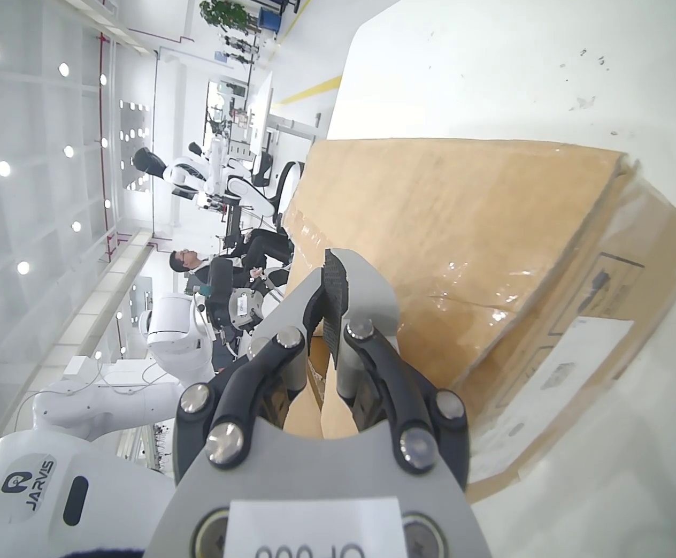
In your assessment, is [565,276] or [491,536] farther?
[491,536]

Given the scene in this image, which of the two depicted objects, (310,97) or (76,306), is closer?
(310,97)

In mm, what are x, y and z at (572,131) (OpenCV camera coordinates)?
(191, -119, 195)

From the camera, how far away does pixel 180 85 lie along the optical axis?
5346 millimetres

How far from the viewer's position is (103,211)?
223.98 inches

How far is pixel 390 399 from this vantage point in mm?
69

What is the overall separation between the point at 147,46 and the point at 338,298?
26.977 feet

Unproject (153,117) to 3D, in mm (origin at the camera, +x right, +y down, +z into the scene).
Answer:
(-4332, -3769, 5483)

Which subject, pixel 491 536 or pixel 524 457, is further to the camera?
pixel 491 536

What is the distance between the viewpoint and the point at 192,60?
17.082ft

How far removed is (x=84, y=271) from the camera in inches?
203.79

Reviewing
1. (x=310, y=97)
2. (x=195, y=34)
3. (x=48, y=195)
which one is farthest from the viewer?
(x=195, y=34)

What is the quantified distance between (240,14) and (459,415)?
675.2cm

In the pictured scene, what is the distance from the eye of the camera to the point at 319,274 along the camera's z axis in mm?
121

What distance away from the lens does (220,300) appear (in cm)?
39.6

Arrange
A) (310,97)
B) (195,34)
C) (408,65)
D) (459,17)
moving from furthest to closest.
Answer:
(195,34)
(310,97)
(408,65)
(459,17)

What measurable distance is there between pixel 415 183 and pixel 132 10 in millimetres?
8132

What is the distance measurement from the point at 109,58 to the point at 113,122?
1.41 meters

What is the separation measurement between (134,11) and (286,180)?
630.5cm

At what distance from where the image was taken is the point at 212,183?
1.81m

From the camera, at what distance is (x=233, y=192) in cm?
198.9

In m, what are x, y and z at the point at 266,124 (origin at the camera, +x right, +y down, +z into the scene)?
(-0.526, -1.116, 1.779)

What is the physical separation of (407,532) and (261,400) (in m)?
0.04
